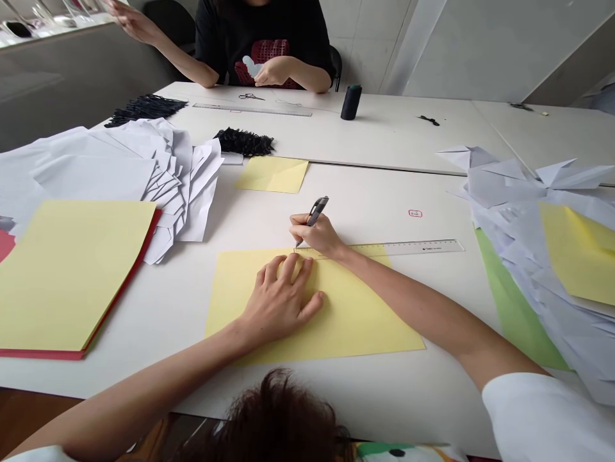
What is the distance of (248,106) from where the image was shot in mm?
695

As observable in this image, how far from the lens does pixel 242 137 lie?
0.532 meters

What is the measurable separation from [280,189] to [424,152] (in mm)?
417

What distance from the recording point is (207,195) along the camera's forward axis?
0.397 meters

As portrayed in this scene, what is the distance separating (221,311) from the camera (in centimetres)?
29.9

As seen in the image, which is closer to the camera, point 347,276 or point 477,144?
point 347,276

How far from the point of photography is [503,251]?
0.378 meters

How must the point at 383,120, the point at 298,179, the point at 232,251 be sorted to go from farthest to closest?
the point at 383,120 > the point at 298,179 > the point at 232,251

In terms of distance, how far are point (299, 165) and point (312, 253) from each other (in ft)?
1.023

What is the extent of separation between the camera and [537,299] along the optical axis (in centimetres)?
31.9

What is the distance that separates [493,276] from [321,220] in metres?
0.328

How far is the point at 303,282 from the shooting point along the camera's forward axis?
0.306m

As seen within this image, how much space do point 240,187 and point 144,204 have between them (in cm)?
18.7

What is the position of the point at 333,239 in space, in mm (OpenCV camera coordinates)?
(40, 17, 315)

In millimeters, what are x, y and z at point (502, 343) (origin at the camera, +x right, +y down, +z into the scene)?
(217, 167, 229)

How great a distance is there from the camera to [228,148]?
1.665 feet

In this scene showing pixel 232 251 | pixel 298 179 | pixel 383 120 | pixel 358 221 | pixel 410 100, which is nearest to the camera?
pixel 232 251

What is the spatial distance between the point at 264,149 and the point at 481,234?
553mm

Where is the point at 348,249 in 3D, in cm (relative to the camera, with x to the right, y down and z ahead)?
(6.3, 3.8, 31.4)

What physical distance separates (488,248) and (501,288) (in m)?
0.094

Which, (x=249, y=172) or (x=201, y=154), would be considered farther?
(x=249, y=172)

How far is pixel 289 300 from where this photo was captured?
279 millimetres
